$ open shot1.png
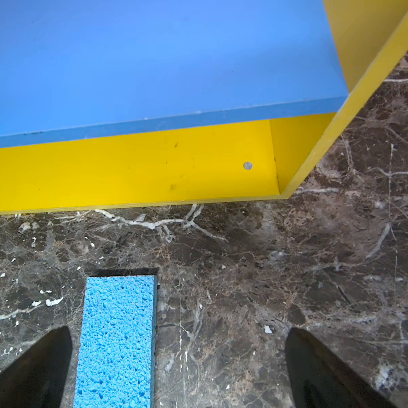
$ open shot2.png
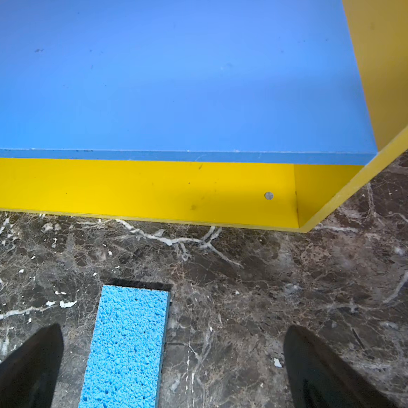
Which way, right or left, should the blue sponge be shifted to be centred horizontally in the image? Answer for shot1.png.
right
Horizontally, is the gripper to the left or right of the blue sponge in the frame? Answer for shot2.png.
right
